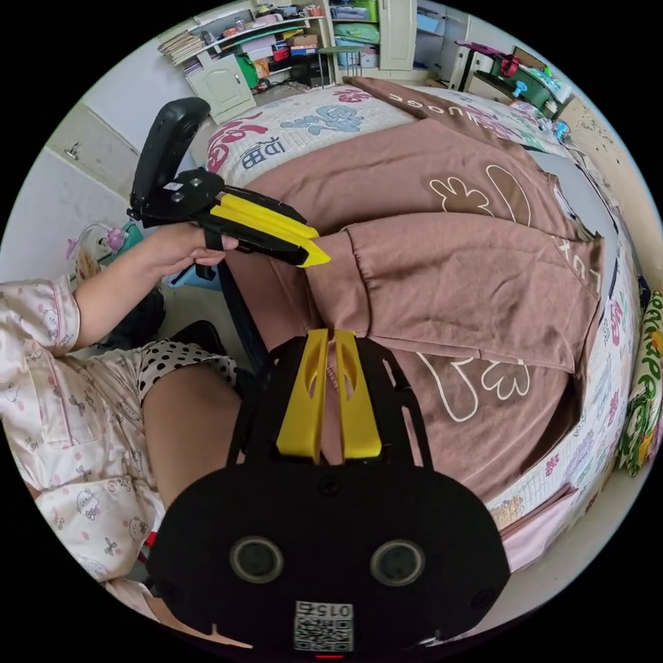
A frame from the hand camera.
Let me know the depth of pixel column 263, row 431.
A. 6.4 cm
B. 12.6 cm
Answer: A
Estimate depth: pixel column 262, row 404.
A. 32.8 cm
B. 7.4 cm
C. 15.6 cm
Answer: B
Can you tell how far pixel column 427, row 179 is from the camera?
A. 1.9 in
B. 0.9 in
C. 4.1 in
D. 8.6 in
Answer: D
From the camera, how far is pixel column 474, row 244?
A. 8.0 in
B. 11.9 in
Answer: A
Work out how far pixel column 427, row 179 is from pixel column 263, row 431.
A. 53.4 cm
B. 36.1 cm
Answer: B
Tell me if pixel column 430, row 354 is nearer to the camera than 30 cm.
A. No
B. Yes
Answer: B
